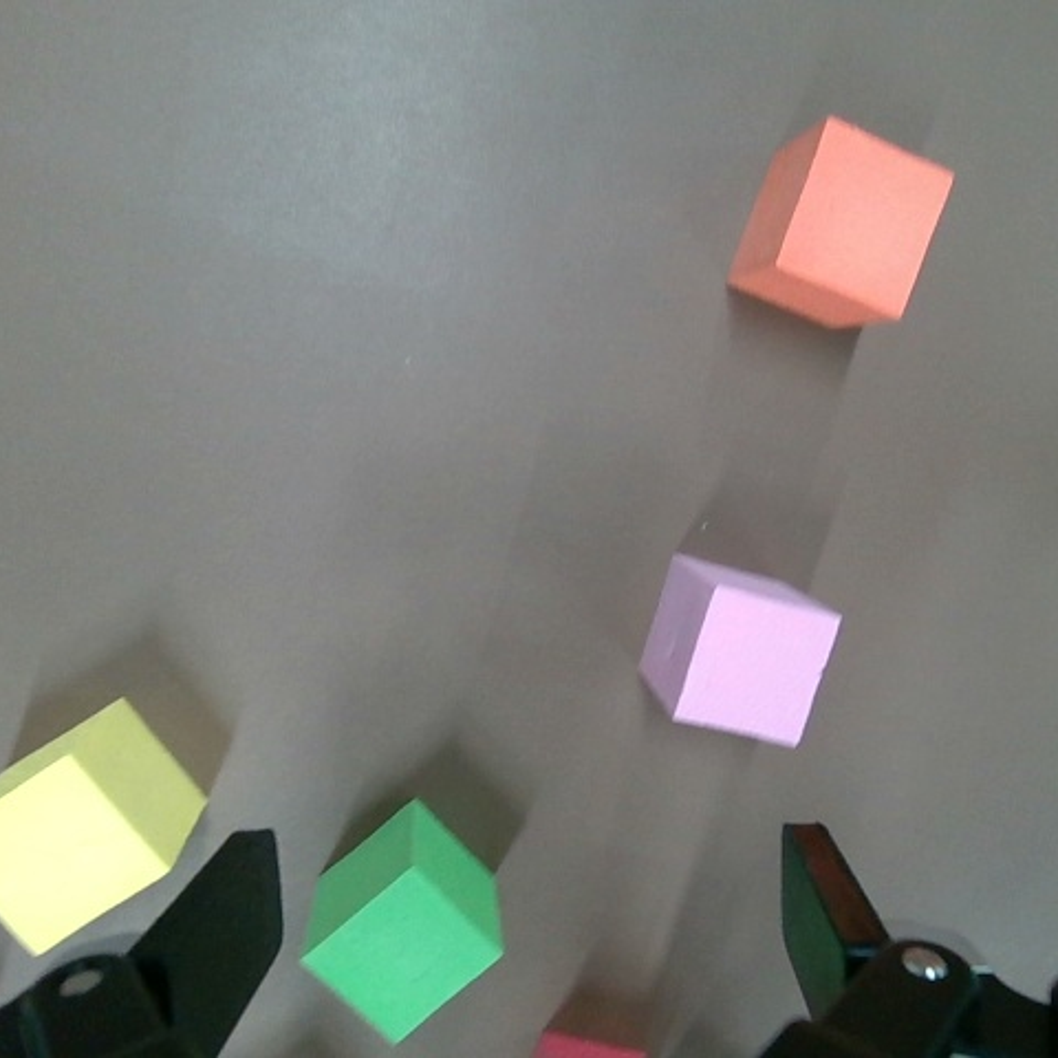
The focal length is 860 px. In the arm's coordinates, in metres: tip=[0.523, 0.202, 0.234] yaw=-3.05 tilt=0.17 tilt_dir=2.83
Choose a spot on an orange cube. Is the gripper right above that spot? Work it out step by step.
Orange cube: pixel (845, 221)
Going straight down, the gripper lands at: (480, 570)
Gap right in the picture ≈ 0.147 m
Gap up in the picture ≈ 0.148 m
Picture right, in the arm's axes = (cos(yaw), sin(yaw)) = (cos(-3.05), sin(-3.05)) = (-0.996, -0.091)
Picture up, in the arm's axes = (-sin(yaw), cos(yaw)) = (0.091, -0.996)
Move = gap right × picture right + gap up × picture up = 0.147 × (-0.996, -0.091) + 0.148 × (0.091, -0.996) = (-0.133, -0.161) m
New position = tip + move = (0.523, 0.202) + (-0.133, -0.161) = (0.390, 0.041) m
Length of the move = √((-0.133)² + (-0.161)²) = 0.209 m
Lined up (within 0.02 m)? 0.209 ≥ 0.02, so no
